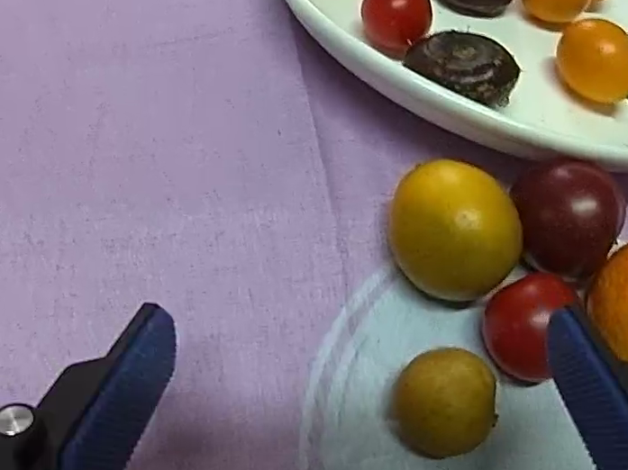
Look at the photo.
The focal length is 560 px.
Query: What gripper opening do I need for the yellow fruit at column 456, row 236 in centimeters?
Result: 3.6
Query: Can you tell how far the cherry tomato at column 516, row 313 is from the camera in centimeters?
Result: 14.2
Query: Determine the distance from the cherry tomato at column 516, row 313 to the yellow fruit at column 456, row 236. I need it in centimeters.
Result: 2.7
